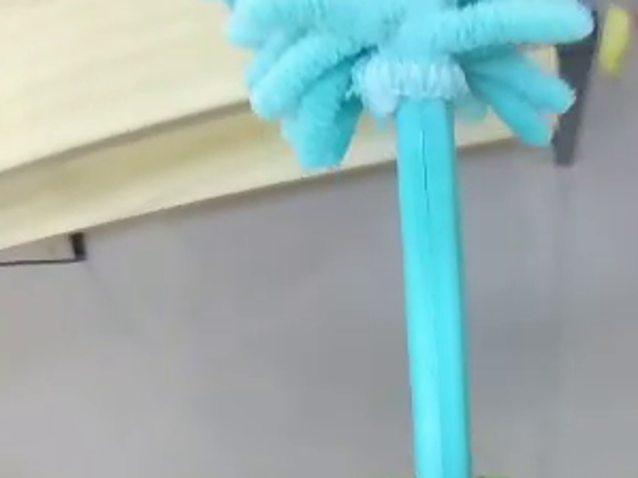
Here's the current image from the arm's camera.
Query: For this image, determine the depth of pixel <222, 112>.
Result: 22.5 cm
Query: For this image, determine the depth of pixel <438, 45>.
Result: 12.0 cm
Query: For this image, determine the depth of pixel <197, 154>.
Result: 42.3 cm
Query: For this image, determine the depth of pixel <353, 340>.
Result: 56.6 cm
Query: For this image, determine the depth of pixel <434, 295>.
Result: 11.9 cm
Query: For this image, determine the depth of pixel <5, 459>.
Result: 66.1 cm
